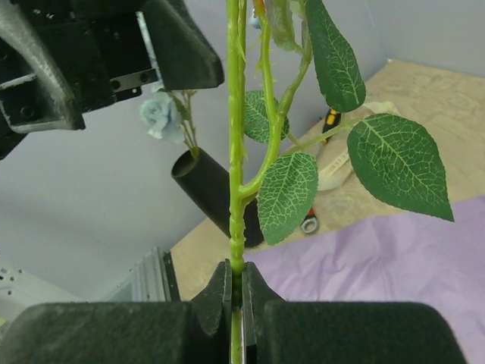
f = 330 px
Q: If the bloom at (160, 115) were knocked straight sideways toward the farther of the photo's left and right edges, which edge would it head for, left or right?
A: right
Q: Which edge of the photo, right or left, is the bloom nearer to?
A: left
